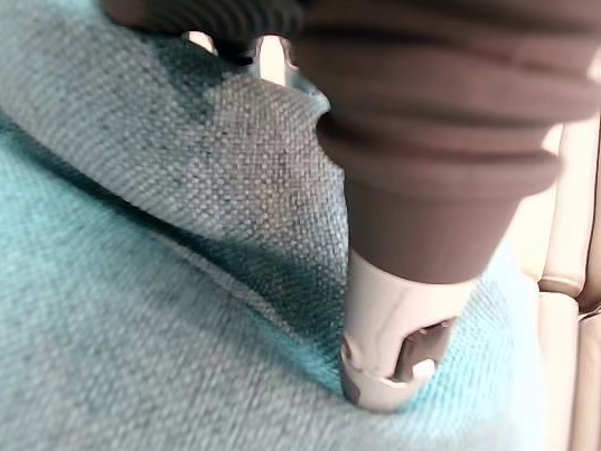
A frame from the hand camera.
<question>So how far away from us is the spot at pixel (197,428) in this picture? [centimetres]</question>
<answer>8.5 centimetres</answer>
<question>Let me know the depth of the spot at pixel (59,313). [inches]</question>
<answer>3.4 inches</answer>
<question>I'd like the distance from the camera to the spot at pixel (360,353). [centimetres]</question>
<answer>7.8 centimetres</answer>
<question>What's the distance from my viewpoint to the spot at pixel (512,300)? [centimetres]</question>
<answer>11.2 centimetres</answer>
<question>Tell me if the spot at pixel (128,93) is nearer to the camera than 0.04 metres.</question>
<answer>No</answer>
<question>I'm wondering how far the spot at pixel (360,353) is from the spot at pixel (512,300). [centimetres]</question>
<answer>6.5 centimetres</answer>
